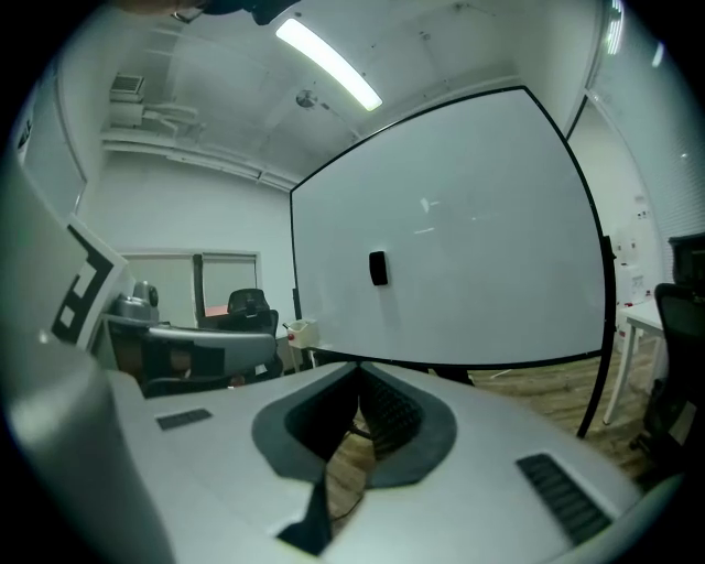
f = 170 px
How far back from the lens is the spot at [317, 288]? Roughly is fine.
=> 29 in
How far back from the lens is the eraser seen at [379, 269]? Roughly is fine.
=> 21 in
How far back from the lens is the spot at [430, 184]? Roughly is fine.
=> 18 in
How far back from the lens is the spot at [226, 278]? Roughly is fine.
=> 74 in
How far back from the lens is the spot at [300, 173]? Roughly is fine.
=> 106 in
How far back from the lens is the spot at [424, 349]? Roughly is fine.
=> 19 in
